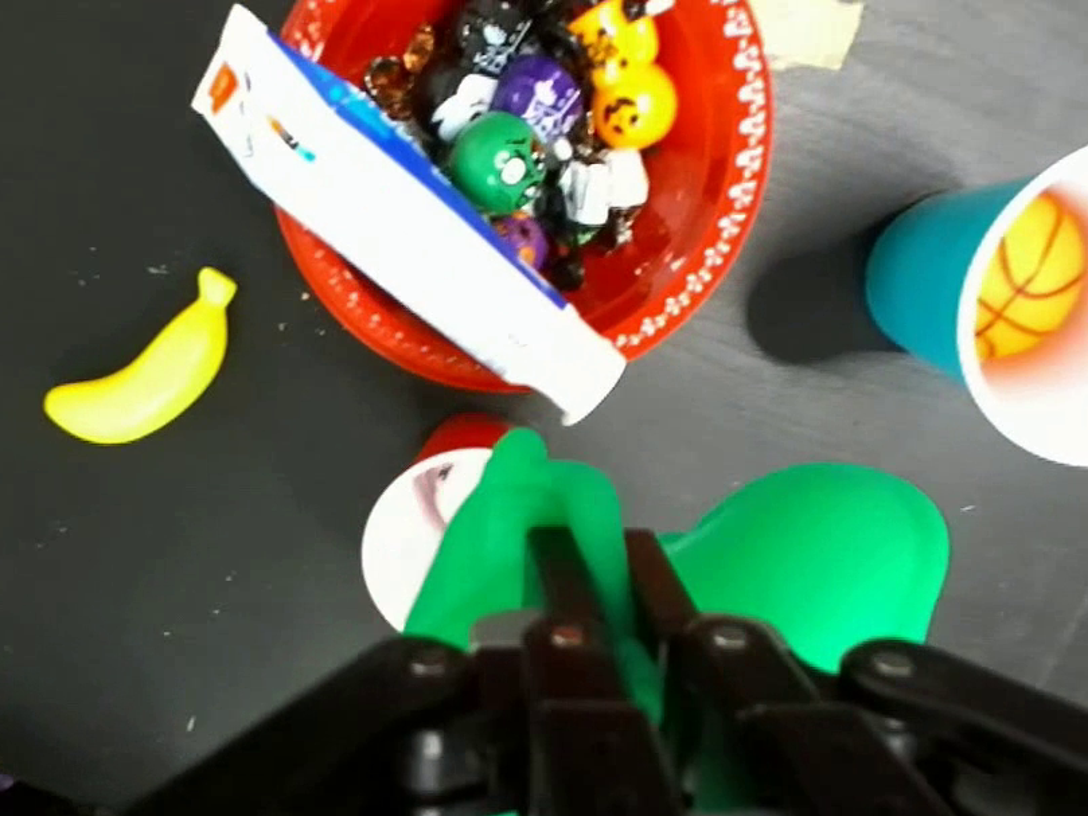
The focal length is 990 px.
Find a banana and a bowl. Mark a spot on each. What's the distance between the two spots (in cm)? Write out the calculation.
Banana: at (116, 408), depth ≈ 40.8 cm
Bowl: at (654, 280), depth ≈ 36.5 cm
Difference across the image ≈ 21.6 cm
Depth difference = 40.8 - 36.5 = 4.3 cm
Distance = √(difference across the image² + depth difference²) = √(21.6² + 4.3²) = 22.0 cm
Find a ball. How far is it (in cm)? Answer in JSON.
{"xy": [1030, 287], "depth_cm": 36.1}
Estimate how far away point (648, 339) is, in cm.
36.4
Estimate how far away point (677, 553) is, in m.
0.20
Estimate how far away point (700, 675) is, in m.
0.12
